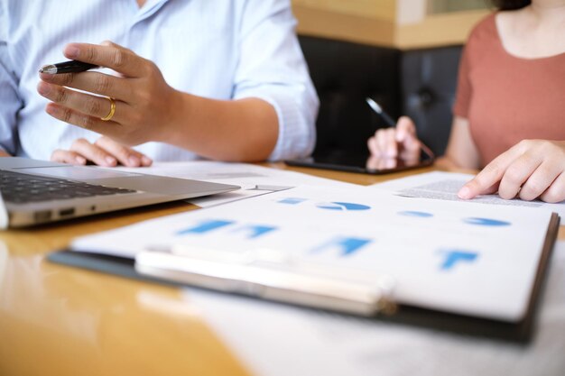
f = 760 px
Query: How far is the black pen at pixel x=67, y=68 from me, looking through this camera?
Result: about 66.0cm
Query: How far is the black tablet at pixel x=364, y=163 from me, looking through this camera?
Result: about 95.0cm
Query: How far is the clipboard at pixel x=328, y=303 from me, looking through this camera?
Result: about 41.6cm
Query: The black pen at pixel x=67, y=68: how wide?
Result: about 0.9cm
